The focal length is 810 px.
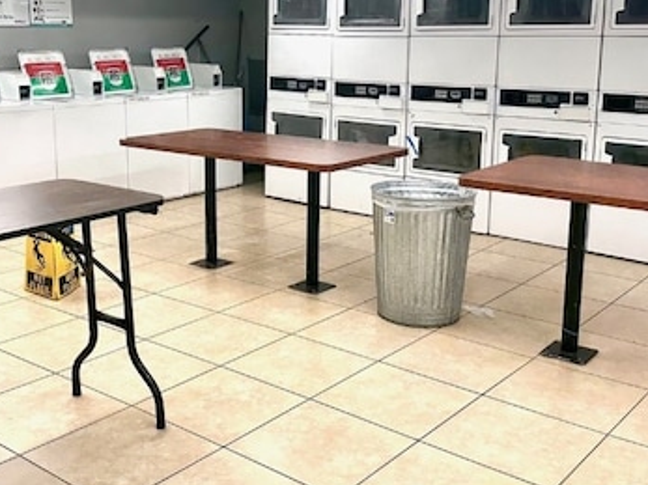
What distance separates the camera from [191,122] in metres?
7.51

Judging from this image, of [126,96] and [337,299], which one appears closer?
[337,299]

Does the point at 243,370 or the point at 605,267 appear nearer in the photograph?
the point at 243,370

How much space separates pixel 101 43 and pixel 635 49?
4766mm

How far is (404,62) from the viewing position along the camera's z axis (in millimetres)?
6624

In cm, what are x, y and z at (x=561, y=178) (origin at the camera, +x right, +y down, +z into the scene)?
(116, -32, 404)

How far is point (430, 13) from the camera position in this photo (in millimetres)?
6419

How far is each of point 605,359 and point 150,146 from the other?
303 cm

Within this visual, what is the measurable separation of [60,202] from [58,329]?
1.38m

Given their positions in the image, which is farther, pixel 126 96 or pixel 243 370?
pixel 126 96

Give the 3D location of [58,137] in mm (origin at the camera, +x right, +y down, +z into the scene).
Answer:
(-2183, -868, 6533)

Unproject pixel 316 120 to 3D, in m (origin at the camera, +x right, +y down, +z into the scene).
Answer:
(-0.07, -1.10, 7.26)

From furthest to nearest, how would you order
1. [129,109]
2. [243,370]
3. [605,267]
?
[129,109] > [605,267] > [243,370]

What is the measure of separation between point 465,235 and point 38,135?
372cm

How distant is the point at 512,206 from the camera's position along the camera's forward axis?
6329 mm

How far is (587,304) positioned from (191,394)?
101 inches

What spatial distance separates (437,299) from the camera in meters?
4.45

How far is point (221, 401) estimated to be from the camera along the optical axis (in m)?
3.54

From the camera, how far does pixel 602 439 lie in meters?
3.34

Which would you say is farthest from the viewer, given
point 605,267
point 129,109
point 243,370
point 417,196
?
point 129,109

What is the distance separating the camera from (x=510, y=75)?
6099 millimetres

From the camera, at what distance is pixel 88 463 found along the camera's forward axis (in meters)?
3.02

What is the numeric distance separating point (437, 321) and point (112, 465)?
2079 millimetres
